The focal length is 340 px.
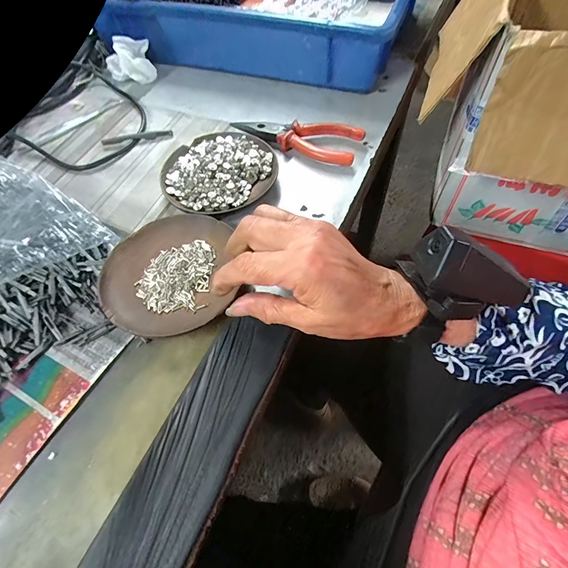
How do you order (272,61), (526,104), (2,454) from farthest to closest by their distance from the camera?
(272,61) → (526,104) → (2,454)

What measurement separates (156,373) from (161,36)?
45.0 centimetres

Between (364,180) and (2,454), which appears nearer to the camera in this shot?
(2,454)

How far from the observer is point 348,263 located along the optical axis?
0.207 m

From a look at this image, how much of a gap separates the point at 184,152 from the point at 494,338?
32.8cm

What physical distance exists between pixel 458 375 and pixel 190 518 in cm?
22.5

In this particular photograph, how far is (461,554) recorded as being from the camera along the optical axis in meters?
0.223

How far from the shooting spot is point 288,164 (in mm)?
369

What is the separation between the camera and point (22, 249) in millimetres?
273

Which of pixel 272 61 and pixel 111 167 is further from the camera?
pixel 272 61

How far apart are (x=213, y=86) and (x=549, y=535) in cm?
52.6

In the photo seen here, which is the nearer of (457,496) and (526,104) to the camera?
(457,496)

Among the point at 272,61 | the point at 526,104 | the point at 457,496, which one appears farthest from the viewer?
the point at 272,61

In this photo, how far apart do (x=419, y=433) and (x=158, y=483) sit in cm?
29.9

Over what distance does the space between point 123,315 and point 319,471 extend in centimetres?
68.6

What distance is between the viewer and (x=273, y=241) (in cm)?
21.4

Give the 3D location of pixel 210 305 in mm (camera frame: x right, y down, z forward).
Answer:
(-55, 16, 253)

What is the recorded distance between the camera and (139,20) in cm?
43.7

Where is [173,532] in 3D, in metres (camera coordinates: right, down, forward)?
(-0.060, 0.135, 0.183)

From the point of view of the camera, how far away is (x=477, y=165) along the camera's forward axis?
311 mm

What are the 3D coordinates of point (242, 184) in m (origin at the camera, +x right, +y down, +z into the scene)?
(-0.040, -0.096, 0.324)

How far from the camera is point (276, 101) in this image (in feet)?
1.362

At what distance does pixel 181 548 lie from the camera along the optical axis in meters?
0.178
